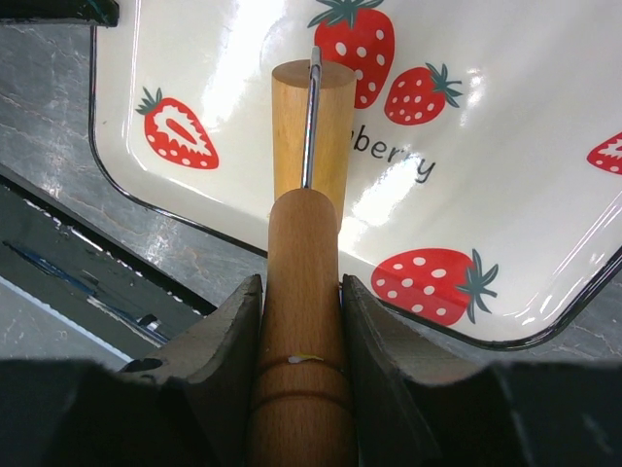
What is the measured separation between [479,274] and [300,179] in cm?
16.3

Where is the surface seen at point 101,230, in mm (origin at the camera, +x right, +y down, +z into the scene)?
(-184, -3, 364)

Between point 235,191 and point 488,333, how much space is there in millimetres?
210

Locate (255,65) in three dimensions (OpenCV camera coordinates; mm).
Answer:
(-34, -103, 258)

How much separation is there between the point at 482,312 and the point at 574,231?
83 mm

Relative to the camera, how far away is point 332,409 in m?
0.100

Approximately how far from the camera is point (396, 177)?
0.272 meters

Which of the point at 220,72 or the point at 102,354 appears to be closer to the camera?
the point at 220,72

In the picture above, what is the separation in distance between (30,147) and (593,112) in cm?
39.7

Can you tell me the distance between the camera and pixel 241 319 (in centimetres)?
10.0

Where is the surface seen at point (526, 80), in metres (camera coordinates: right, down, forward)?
(0.116, -0.083, 0.227)

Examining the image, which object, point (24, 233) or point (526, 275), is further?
point (24, 233)

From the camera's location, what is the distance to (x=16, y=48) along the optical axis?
0.296 meters

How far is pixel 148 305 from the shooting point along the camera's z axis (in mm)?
394

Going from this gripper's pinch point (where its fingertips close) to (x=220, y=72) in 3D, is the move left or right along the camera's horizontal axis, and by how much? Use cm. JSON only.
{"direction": "left", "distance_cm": 5.5}

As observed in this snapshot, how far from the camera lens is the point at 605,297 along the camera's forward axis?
27.9 centimetres

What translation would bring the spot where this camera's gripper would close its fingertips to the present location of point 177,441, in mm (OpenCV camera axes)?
(-14, 9, -96)

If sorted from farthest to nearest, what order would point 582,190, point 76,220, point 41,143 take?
point 76,220 → point 41,143 → point 582,190

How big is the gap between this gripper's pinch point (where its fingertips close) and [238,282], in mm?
215

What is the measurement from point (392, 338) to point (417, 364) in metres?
0.015

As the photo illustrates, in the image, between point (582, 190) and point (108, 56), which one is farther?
point (108, 56)

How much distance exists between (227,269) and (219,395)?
0.968 feet

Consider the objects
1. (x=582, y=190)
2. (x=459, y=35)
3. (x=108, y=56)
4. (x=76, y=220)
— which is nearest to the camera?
(x=459, y=35)

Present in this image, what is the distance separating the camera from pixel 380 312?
10.6cm

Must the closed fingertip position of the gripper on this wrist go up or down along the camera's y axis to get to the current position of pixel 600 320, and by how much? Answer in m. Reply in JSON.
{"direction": "down", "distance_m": 0.042}

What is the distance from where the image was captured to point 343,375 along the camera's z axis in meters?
0.110

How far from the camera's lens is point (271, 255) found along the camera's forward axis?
145 millimetres
